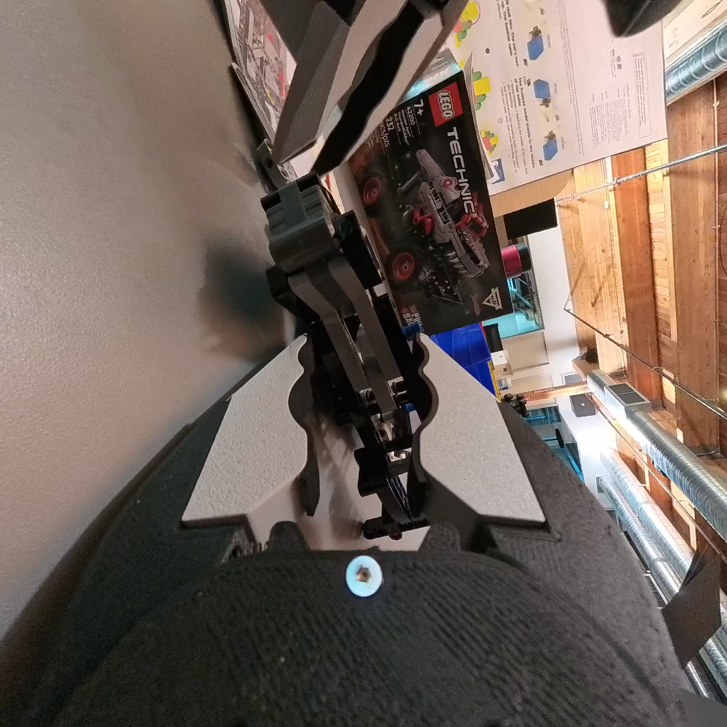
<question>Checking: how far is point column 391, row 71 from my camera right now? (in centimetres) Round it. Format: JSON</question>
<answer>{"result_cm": 16}</answer>
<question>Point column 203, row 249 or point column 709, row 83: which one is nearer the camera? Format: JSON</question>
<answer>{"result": "point column 203, row 249"}</answer>
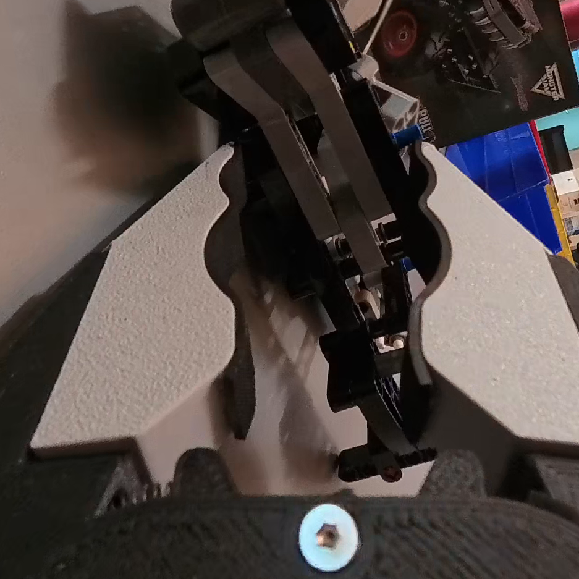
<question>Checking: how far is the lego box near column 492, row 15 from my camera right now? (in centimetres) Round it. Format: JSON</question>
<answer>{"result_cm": 33}</answer>
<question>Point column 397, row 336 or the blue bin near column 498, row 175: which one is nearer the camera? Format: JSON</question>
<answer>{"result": "point column 397, row 336"}</answer>
